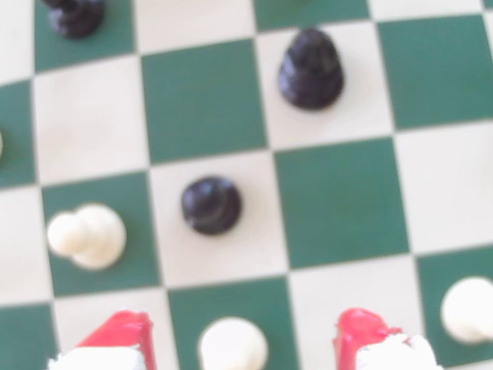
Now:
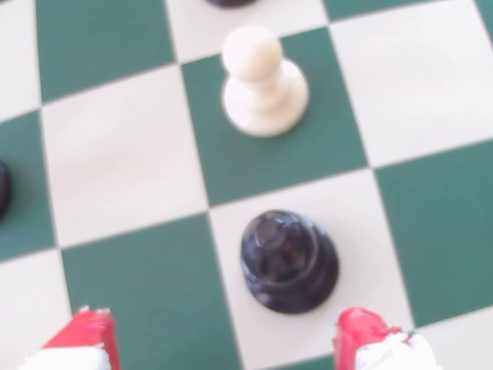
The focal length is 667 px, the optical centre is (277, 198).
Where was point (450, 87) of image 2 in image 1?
out of view
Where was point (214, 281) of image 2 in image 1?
[255, 86]
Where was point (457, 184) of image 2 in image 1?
[433, 41]
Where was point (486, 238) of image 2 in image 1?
[450, 80]
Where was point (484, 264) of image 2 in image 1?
[447, 98]
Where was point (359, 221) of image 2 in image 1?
[361, 56]
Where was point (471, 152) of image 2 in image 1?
[445, 21]
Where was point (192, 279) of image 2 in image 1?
[239, 83]
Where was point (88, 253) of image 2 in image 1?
[162, 60]
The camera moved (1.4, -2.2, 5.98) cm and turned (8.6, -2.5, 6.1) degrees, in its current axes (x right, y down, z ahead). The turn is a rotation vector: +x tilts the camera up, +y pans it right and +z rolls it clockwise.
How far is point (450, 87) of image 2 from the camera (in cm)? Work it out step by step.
Same point in image 1: out of view, so can't triangulate
Depth: about 14.9 cm
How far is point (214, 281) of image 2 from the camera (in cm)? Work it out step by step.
Same point in image 1: (255, 86)
Lens distortion: small
Without the rotation = (255, 86) rotated by (-8.6, 2.5, -6.1) degrees = (278, 188)
Shift in y = 188 - 281 = -93 px
Pixels from centre = 188 - 198 = -10 px
Depth = (focal length * move down - pixels from centre * move ahead) / shift = (667 * (-2.2) - (-10) * 5.98) / (-93) = (-1467.4 - (-59.8)) / (-93) = -1407.6 / (-93) = 15.1 cm
